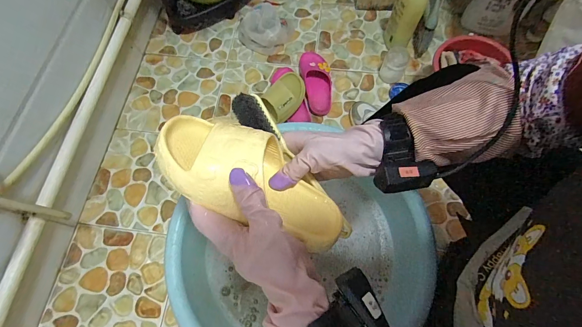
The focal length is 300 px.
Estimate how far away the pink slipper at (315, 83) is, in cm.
97.4
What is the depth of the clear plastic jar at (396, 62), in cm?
95.8
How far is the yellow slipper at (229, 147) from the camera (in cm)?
33.9
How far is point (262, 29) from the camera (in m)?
1.007
